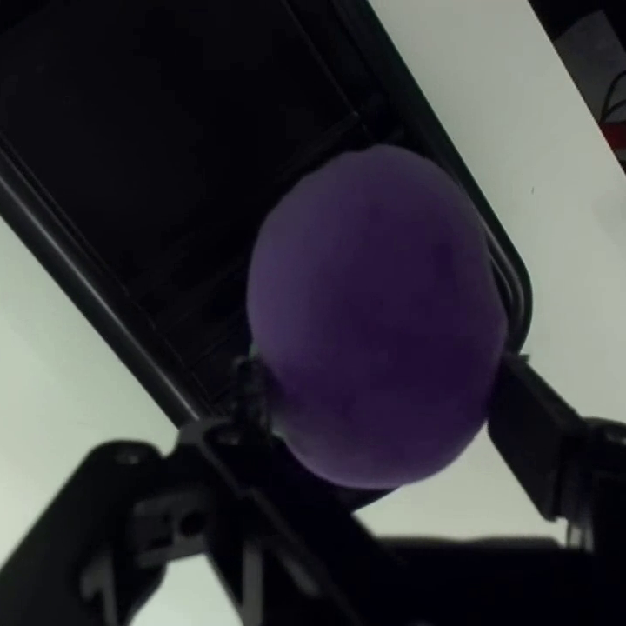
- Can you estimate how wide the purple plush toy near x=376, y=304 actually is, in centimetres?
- 6.6 centimetres.
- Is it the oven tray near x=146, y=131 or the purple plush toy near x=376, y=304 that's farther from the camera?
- The oven tray.
